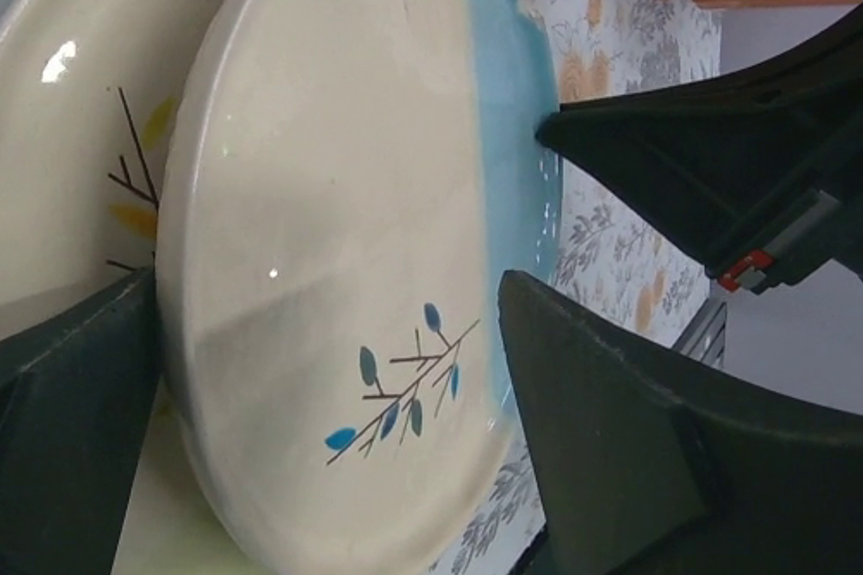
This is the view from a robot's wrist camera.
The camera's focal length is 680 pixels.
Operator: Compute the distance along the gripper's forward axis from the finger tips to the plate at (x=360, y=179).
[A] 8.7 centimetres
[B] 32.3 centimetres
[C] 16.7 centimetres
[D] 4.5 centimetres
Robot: [D]
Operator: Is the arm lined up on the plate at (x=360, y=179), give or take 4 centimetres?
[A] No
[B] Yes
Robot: [B]
